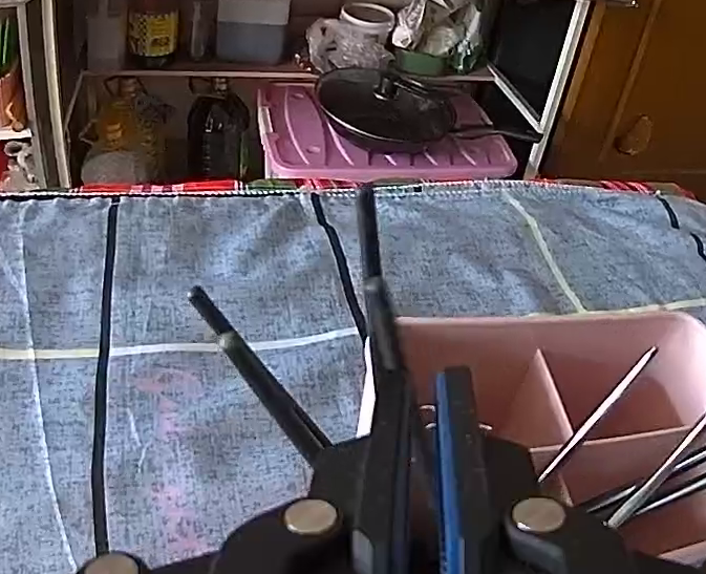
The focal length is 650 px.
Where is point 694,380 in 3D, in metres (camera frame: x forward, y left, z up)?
(0.249, -0.146, -0.043)

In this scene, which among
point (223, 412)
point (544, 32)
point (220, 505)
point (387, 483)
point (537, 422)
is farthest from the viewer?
point (544, 32)

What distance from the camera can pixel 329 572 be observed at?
7.9 cm

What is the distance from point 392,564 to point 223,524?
25.0 cm

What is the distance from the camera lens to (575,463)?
226 millimetres

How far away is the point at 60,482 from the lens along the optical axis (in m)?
0.305

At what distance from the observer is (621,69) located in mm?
1382

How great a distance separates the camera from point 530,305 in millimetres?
454

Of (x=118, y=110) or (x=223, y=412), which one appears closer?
(x=223, y=412)

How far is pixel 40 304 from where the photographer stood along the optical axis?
392mm

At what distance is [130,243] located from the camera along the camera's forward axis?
1.456ft

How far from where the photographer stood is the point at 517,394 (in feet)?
0.858

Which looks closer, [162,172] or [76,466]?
[76,466]

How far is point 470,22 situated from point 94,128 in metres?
0.895

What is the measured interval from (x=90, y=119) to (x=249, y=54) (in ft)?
1.274

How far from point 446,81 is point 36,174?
0.962 metres

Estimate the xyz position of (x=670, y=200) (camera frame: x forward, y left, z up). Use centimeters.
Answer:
(57.0, -30.8, 8.0)
